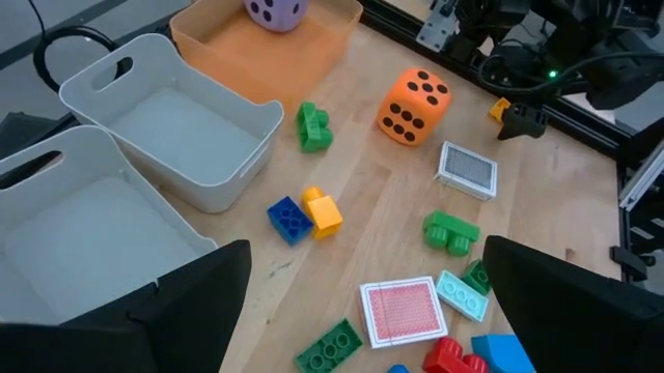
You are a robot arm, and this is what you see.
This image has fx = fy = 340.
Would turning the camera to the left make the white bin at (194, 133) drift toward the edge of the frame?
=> No
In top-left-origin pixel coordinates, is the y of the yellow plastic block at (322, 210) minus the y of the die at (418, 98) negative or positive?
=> Positive
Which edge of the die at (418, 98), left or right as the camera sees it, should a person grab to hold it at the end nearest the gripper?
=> Left
